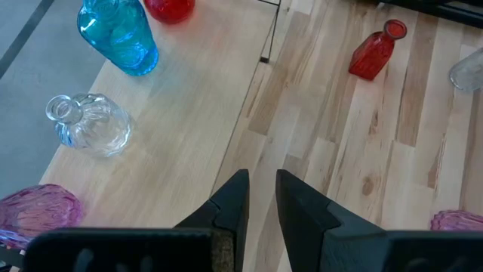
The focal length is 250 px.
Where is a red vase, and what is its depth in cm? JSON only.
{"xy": [373, 53], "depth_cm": 43.1}
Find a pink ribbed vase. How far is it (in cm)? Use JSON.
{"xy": [42, 208], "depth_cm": 22.9}
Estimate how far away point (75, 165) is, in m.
0.29
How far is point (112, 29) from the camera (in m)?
0.25
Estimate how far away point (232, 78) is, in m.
0.32
